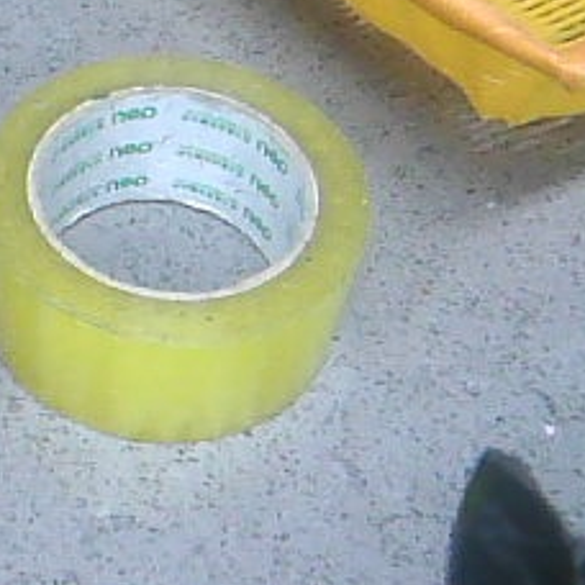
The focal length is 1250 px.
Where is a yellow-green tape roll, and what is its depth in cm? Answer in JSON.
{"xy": [137, 363], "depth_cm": 32.8}
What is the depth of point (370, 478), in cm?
35.4
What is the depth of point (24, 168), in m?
0.352
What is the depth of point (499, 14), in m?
0.353
